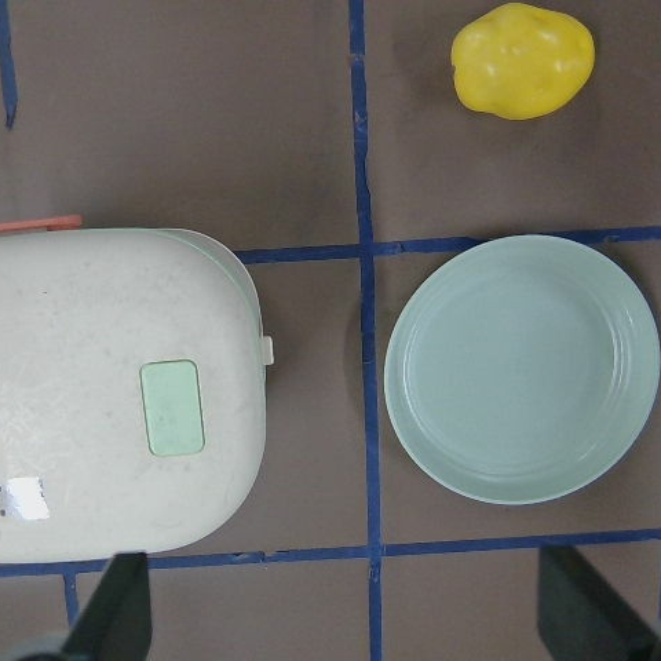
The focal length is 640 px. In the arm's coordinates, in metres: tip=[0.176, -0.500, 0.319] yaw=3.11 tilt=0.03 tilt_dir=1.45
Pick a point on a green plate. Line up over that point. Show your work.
Green plate: pixel (523, 365)
Where the gripper would land: (310, 354)
Offset right in the image ~ 0.160 m
Offset up in the image ~ -0.011 m
Image right, in the arm's axes = (cos(yaw), sin(yaw)) = (cos(3.11), sin(3.11)) = (-1.000, 0.032)
Image up, in the arm's axes = (-sin(yaw), cos(yaw)) = (-0.032, -1.000)
Move = offset right * image right + offset up * image up = 0.160 * (-1.000, 0.032) + (-0.011) * (-0.032, -1.000) = (-0.160, 0.016) m
New position = tip + move = (0.176, -0.500) + (-0.160, 0.016) = (0.016, -0.484) m
Distance to move = sqrt((-0.160)**2 + 0.016**2) = 0.161 m
Lined up to begin with (within 0.02 m)? 0.161 >= 0.02, so no
